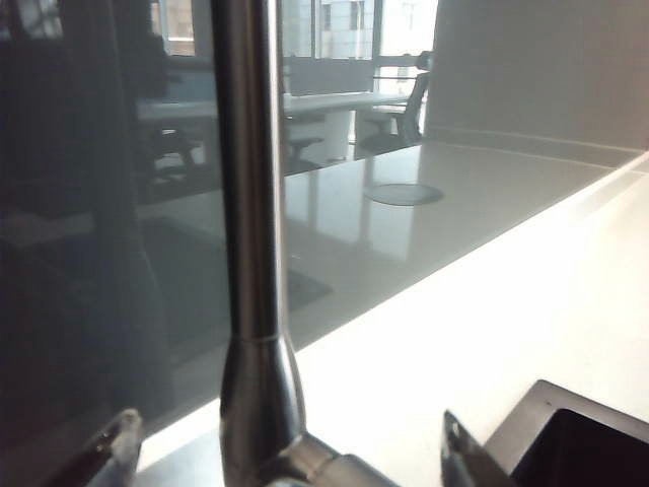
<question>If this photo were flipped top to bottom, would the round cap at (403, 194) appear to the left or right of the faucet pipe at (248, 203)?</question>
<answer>right</answer>
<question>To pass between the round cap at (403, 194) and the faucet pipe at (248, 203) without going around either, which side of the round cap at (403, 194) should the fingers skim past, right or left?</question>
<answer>left</answer>
